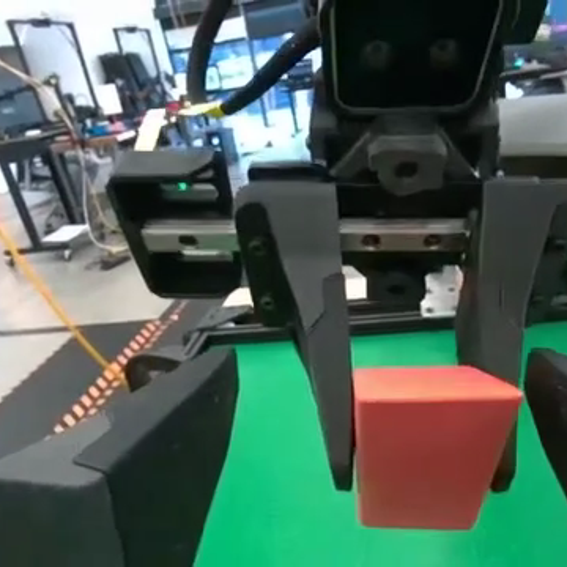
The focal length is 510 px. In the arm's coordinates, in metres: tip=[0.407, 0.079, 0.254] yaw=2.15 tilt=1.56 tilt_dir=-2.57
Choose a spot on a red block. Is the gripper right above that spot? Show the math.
Red block: at (437, 444)
Where the gripper would land: (380, 380)
Error right in the image ≈ 0.009 m
Error up in the image ≈ -0.010 m
Image right, in the arm's axes = (cos(yaw), sin(yaw)) = (cos(2.15), sin(2.15)) = (-0.547, 0.837)
Image up, in the arm's axes = (-sin(yaw), cos(yaw)) = (-0.837, -0.547)
Move = error right × image right + error up × image up = 0.009 × (-0.547, 0.837) + (-0.010) × (-0.837, -0.547) = (0.003, 0.013) m
Goal = tip + move = (0.407, 0.079) + (0.003, 0.013) = (0.410, 0.092) m
Length of the move = √(0.003² + 0.013²) = 0.013 m
Lined up (within 0.02 m)? 0.013 < 0.02, so yes
